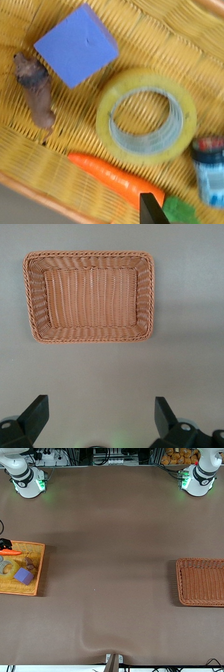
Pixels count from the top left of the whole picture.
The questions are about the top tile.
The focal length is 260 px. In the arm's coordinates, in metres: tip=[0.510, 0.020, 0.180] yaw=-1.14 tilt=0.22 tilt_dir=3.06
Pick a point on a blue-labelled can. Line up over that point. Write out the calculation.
Blue-labelled can: at (215, 173)
Where the gripper would land: (87, 109)
Gap right in the image ≈ 0.157 m
Gap up in the image ≈ -0.063 m
Image right, in the arm's axes = (cos(yaw), sin(yaw)) = (cos(-1.14), sin(-1.14)) = (0.418, -0.909)
Image up, in the arm's axes = (-sin(yaw), cos(yaw)) = (0.909, 0.418)
Move = gap right × image right + gap up × image up = 0.157 × (0.418, -0.909) + (-0.063) × (0.909, 0.418) = (0.008, -0.169) m
Target = tip + move = (0.510, 0.020) + (0.008, -0.169) = (0.518, -0.149) m
Distance to move = √(0.008² + (-0.169)²) = 0.169 m
Lined up before moving (within 0.02 m)? 0.169 ≥ 0.02, so no
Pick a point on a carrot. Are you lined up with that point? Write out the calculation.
Carrot: at (117, 179)
Where the gripper would land: (87, 109)
Gap right in the image ≈ 0.042 m
Gap up in the image ≈ -0.093 m
Image right, in the arm's axes = (cos(yaw), sin(yaw)) = (cos(-1.14), sin(-1.14)) = (0.418, -0.909)
Image up, in the arm's axes = (-sin(yaw), cos(yaw)) = (0.909, 0.418)
Move = gap right × image right + gap up × image up = 0.042 × (0.418, -0.909) + (-0.093) × (0.909, 0.418) = (-0.067, -0.077) m
Target = tip + move = (0.510, 0.020) + (-0.067, -0.077) = (0.443, -0.057) m
Distance to move = √((-0.067)² + (-0.077)²) = 0.102 m
Lined up (within 0.02 m)? 0.102 ≥ 0.02, so no
